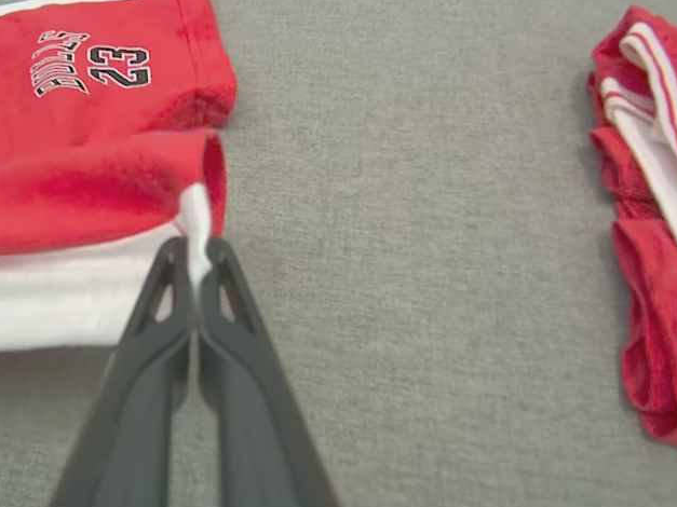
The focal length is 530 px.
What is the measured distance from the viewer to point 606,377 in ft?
0.665

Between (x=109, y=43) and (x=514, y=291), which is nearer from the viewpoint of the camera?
(x=514, y=291)

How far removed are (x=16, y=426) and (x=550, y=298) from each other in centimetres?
19.9

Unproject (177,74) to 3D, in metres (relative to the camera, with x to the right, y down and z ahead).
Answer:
(-0.075, -0.085, 0.236)

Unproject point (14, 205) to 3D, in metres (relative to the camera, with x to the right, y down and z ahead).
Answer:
(-0.097, -0.014, 0.141)

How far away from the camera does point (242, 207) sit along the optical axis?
0.218 metres

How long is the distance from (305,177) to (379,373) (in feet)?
0.283

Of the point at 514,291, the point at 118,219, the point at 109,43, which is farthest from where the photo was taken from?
the point at 109,43

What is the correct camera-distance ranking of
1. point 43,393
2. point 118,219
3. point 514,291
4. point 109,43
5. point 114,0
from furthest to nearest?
1. point 114,0
2. point 109,43
3. point 514,291
4. point 43,393
5. point 118,219

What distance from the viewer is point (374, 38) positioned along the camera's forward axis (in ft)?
0.910

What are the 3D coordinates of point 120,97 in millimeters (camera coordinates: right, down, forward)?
(-101, -74, 229)

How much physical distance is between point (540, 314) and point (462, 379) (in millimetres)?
38

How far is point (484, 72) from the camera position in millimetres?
269

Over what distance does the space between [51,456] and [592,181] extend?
23.4 centimetres

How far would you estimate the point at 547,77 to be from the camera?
0.886ft

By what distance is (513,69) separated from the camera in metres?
0.271

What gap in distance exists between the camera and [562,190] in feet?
0.778

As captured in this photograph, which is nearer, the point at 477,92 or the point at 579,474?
the point at 579,474

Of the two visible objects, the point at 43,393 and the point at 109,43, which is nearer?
the point at 43,393

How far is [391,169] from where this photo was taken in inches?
9.22

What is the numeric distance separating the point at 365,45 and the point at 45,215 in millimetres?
191

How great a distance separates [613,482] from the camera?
0.616 ft

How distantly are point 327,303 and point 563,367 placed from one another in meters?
0.080
